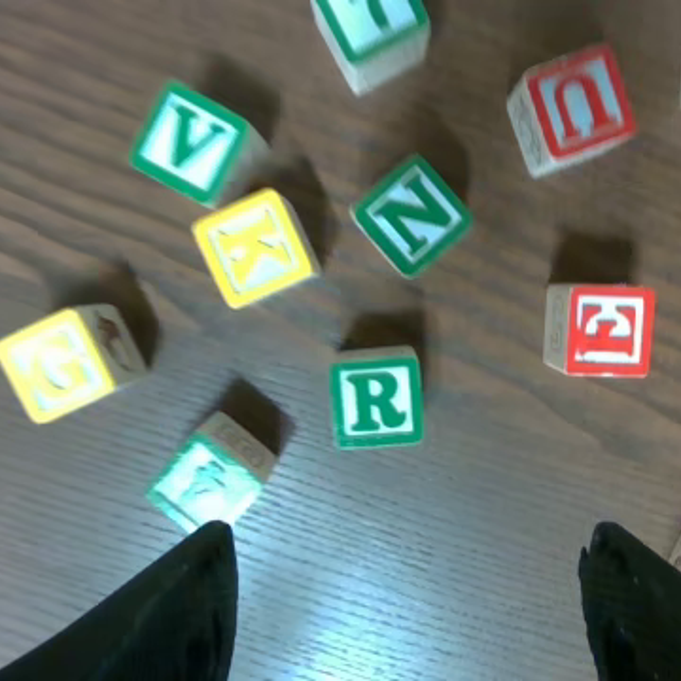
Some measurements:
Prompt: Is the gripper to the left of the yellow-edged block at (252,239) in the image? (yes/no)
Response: No.

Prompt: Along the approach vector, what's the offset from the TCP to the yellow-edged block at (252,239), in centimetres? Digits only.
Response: 12.1

